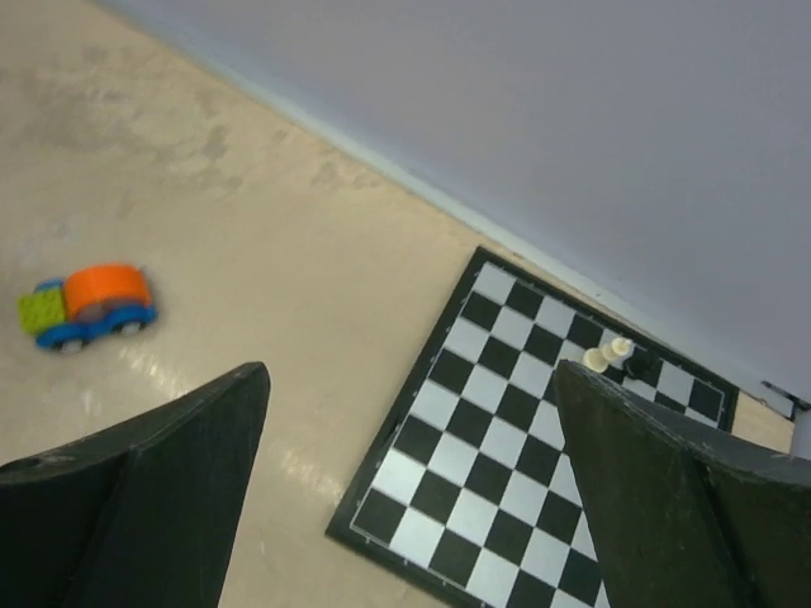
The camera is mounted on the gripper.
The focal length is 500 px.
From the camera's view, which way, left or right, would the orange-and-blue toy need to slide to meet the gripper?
right
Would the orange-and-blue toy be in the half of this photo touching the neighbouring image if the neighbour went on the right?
no
